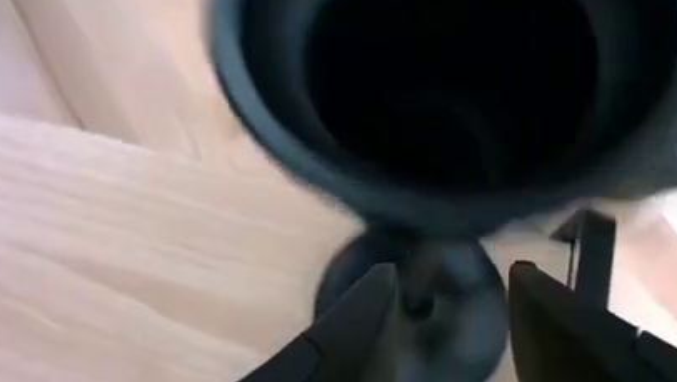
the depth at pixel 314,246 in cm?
20.3 centimetres

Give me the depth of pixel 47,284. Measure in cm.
20.7 centimetres

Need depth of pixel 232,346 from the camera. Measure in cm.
19.3 centimetres

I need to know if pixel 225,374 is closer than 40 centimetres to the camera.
yes

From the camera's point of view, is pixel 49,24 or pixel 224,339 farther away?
pixel 49,24

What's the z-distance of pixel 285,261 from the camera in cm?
20.2 centimetres

